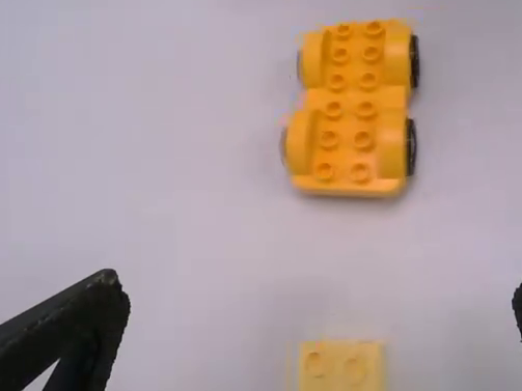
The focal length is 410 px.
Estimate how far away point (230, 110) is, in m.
0.243
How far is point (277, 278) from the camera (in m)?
0.194
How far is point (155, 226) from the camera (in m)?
0.224
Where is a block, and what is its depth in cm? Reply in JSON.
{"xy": [340, 367], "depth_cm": 15.2}
